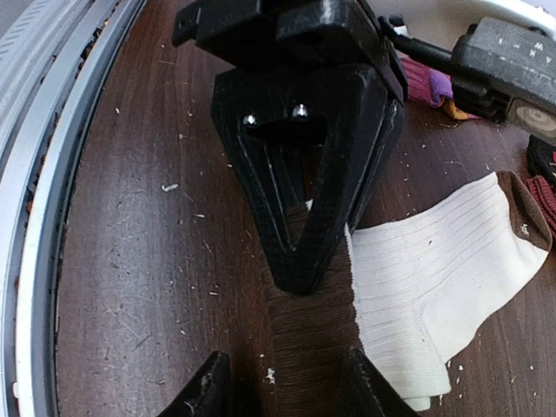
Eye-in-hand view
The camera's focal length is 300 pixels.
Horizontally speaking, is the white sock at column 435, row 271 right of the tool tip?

Yes.

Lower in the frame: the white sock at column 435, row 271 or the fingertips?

The fingertips.

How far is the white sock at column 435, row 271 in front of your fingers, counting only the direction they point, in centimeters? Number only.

5.6

